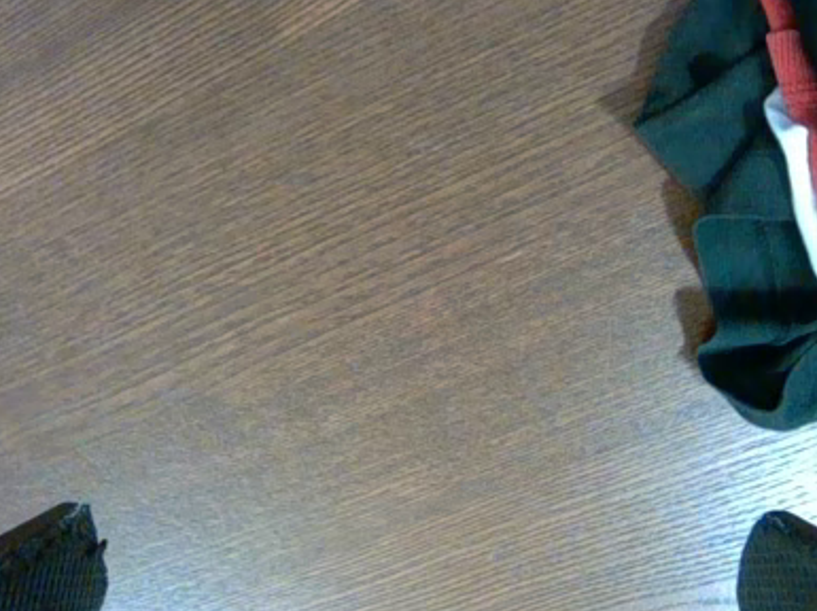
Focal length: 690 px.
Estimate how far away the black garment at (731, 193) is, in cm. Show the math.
True size ≈ 14.5 cm
Endpoints: (685, 14), (791, 425)
Size in the image = √((791 - 685)² + (425 - 14)²) = 424 px
Depth = focal length × true size / size in the image = 690 × 14.5 / 424 = 23.6 cm
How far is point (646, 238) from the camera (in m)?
0.251
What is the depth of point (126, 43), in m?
0.262
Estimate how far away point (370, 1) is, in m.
0.249
